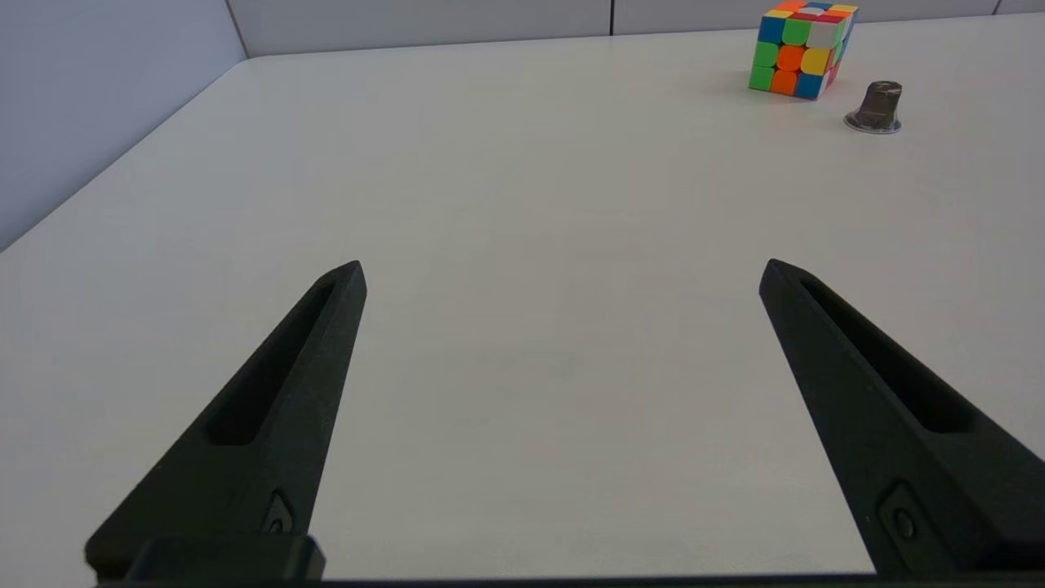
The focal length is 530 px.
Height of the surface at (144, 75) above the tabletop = 3.7cm
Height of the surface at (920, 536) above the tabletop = 9.6cm
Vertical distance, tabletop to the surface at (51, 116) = 4.4cm
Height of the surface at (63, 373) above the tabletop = 0.0cm
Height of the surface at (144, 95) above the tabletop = 2.4cm
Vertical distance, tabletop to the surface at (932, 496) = 10.3cm
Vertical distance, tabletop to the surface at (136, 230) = 0.0cm
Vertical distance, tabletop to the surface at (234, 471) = 11.3cm
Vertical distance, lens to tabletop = 17.2cm
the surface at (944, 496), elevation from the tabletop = 10.5cm
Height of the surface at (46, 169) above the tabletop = 1.8cm
